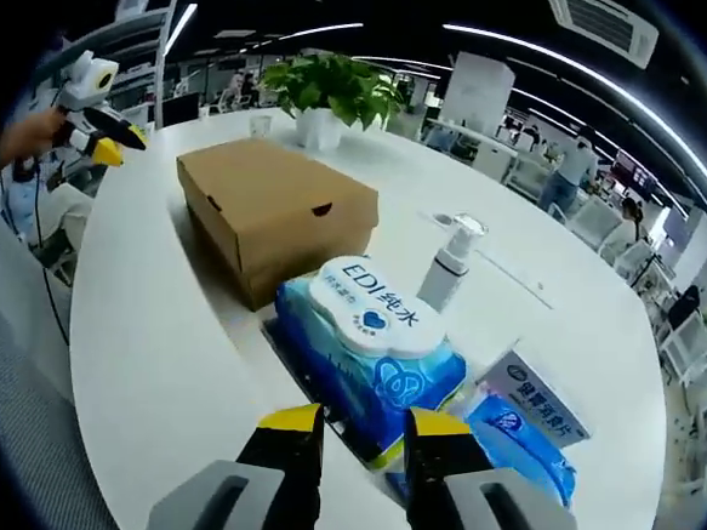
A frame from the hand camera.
How far is the plant seen at (323, 92) from where the picture was taken in mm? Leave out the unit.
Answer:
538
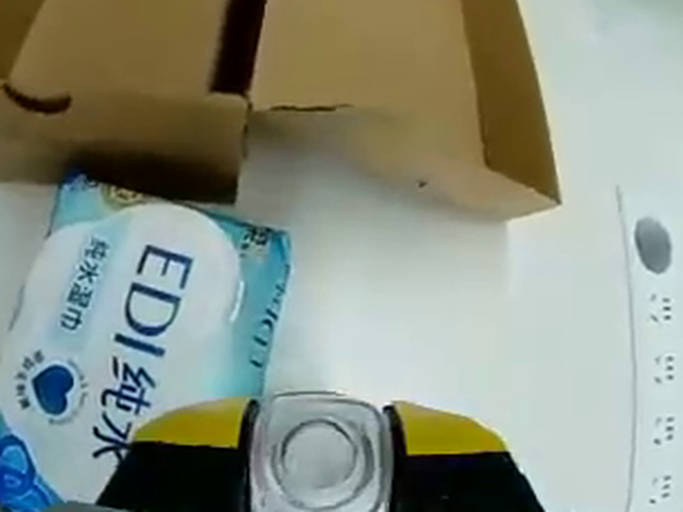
How far is pixel (58, 58) from where the picture was taken in mm? Leave out the unit.
Answer:
219
